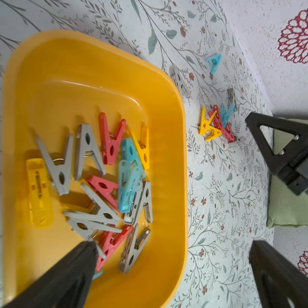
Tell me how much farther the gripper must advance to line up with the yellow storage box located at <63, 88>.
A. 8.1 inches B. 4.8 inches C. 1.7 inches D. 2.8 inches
B. 4.8 inches
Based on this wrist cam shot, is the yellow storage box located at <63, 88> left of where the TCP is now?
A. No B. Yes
B. Yes
